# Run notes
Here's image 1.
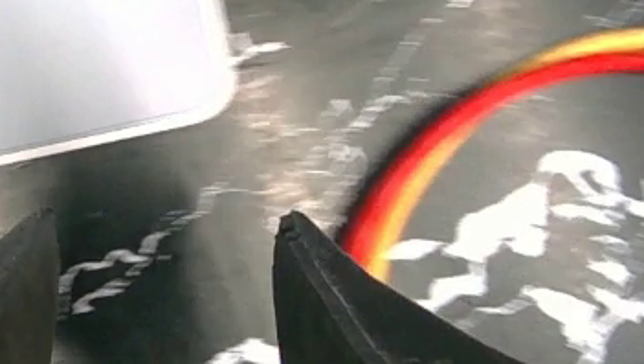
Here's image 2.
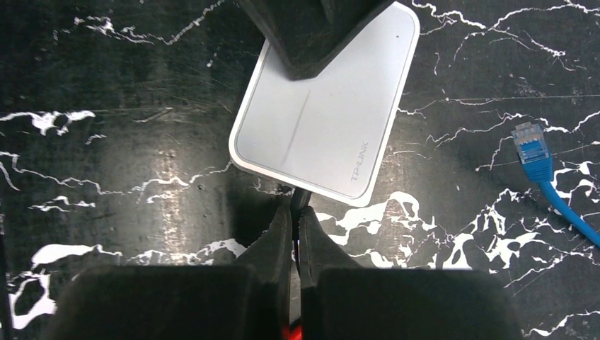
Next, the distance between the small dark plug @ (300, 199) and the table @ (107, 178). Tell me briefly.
Roughly 3.8 inches.
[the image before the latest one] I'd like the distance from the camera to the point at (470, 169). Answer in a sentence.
It's roughly 9.0 inches from the lens.
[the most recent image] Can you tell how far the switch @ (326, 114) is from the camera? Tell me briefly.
Maybe 5.4 inches.
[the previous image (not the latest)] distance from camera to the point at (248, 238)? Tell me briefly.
Looks like 8.4 inches.
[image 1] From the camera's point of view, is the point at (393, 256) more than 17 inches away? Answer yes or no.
No
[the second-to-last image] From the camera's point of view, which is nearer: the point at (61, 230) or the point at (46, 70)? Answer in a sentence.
That would be the point at (46, 70).
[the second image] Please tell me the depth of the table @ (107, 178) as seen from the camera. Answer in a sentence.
I'd estimate 5.9 inches.
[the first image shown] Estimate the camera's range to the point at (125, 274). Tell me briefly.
Maybe 8.1 inches.
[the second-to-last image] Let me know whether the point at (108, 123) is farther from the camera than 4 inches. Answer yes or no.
Yes
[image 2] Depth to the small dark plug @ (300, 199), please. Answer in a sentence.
The small dark plug @ (300, 199) sits about 5.7 inches away.
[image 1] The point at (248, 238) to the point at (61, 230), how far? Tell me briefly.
Around 1.9 inches.
